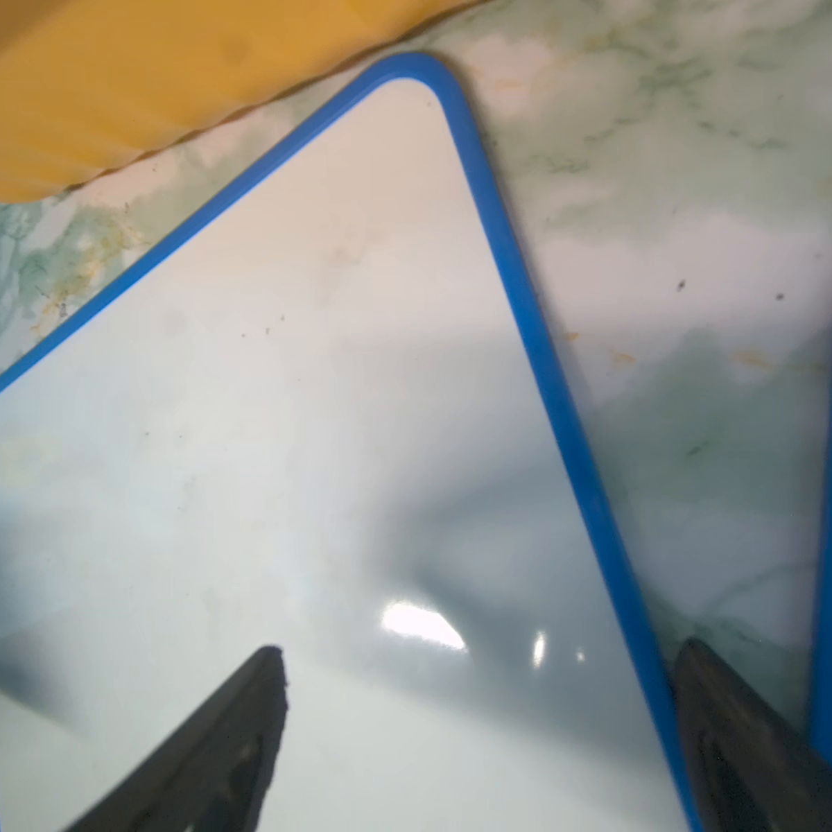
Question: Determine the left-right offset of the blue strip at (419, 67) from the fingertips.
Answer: left by 0.5in

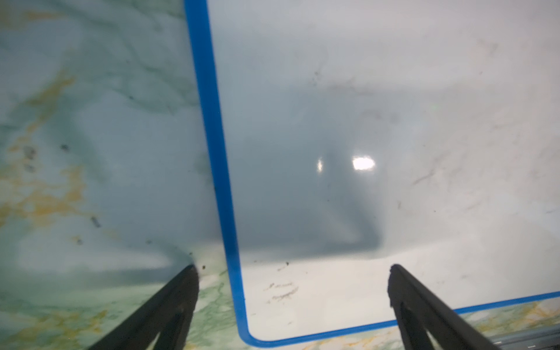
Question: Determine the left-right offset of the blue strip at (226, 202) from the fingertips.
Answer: left by 1.0in

